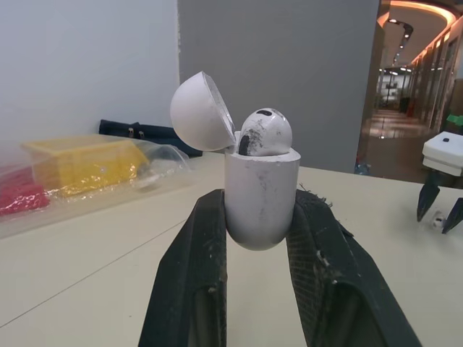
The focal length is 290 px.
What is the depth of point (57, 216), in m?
0.358
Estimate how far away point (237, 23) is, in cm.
80.8
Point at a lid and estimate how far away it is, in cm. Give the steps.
Location: (200, 115)
Edges: (184, 81), (214, 150)
Apparent size = sqrt((214 - 184)^2 + (150 - 81)^2) = 75 px
True size ≈ 2.1 cm
Distance = focal length * true size / apparent size = 290 * 2.1 / 75 = 8.1 cm
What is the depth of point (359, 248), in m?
0.066
